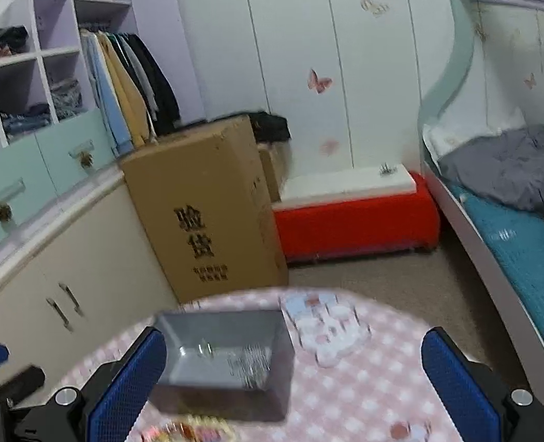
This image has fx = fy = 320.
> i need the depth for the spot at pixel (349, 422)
23.2 centimetres.
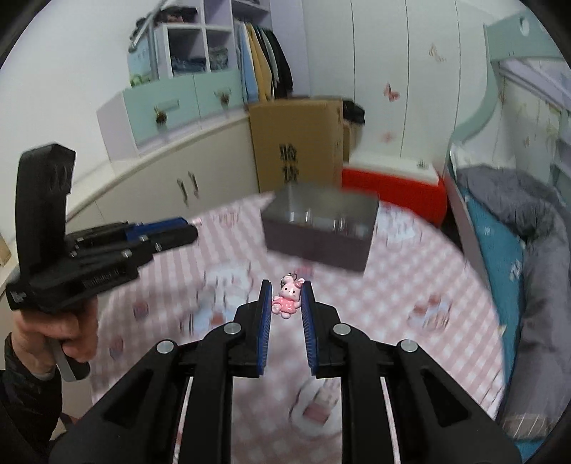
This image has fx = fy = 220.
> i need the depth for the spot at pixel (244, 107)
116.2 centimetres.
